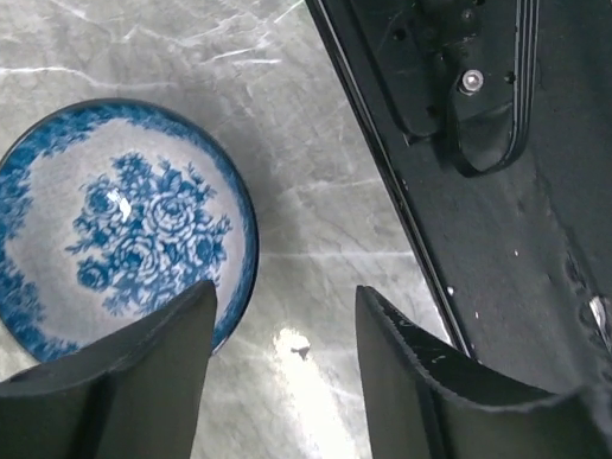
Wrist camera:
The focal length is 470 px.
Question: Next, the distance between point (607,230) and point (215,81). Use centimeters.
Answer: Close to 20.9 centimeters.

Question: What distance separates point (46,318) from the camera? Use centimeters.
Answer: The camera is 20.4 centimeters from point (46,318).

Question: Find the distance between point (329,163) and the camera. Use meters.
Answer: About 0.237 meters.

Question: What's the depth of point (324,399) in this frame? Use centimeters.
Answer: Around 24.1 centimeters.

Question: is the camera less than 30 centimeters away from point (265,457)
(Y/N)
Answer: Y

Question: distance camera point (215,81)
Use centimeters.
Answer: 24.0 centimeters.

